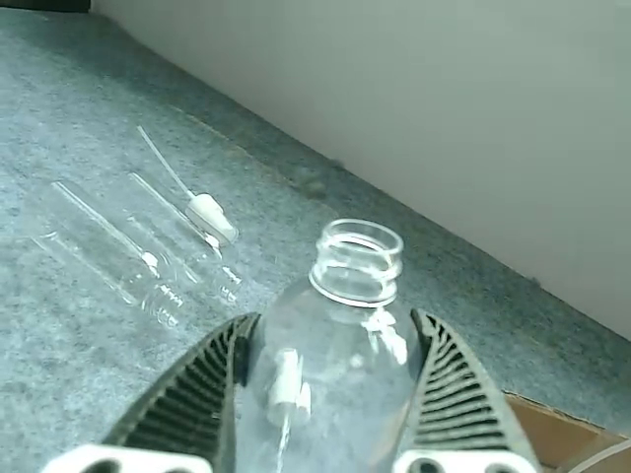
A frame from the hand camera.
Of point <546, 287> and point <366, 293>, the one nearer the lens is point <366, 293>.
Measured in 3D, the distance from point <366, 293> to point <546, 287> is 409 millimetres.
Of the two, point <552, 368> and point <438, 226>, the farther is point <438, 226>.
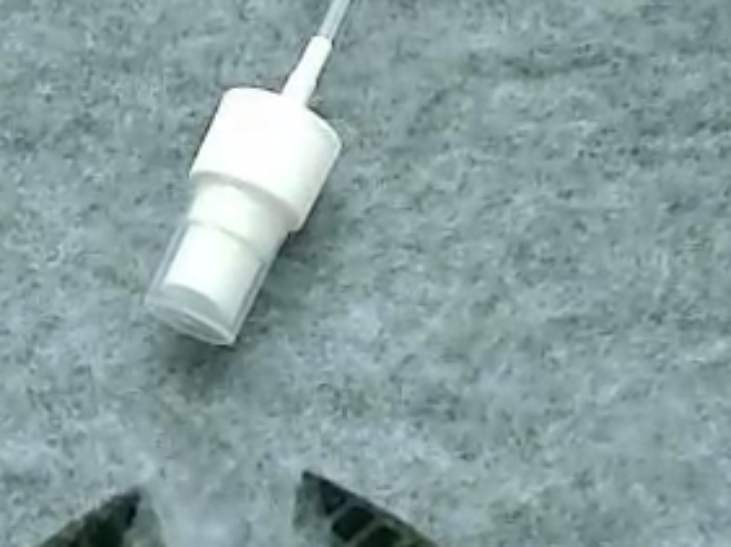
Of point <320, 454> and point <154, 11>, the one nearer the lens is point <320, 454>.
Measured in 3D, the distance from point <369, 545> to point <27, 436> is 99 millimetres.
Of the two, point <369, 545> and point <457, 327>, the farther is point <457, 327>.
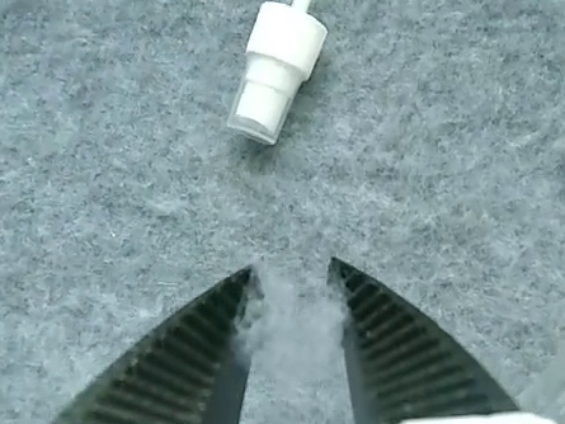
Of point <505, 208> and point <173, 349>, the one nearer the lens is point <173, 349>.
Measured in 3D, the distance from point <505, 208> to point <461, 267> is 24 millimetres.
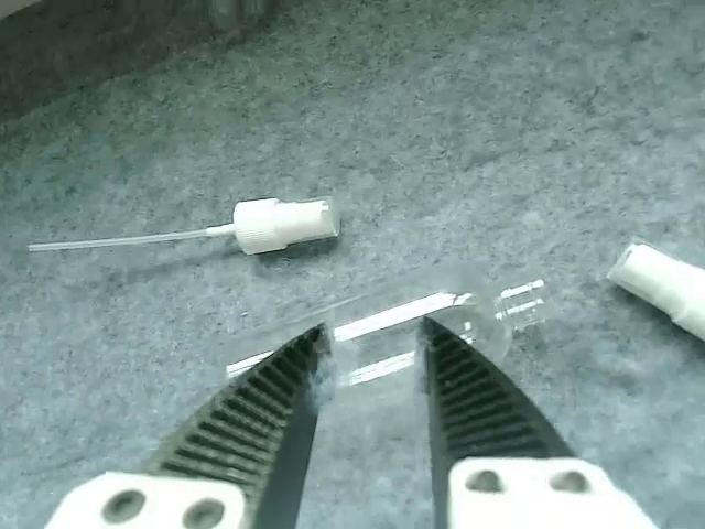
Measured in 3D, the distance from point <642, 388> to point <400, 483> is 90 millimetres.
